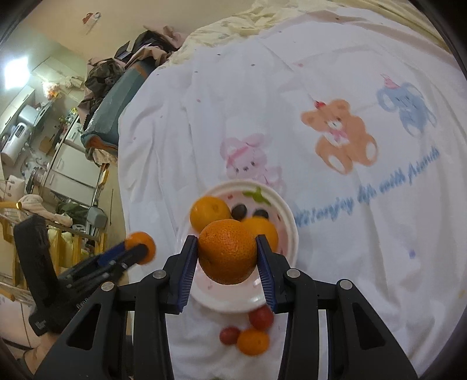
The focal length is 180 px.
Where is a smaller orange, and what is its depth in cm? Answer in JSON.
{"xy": [256, 224], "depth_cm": 21.1}
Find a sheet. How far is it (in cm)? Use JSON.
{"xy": [355, 104], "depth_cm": 21.2}
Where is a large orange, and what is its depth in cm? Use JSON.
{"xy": [226, 244], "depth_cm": 10.4}
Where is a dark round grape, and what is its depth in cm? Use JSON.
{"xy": [239, 211], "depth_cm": 27.0}
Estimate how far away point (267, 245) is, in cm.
10.4
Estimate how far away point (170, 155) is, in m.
0.398
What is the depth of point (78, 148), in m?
1.840
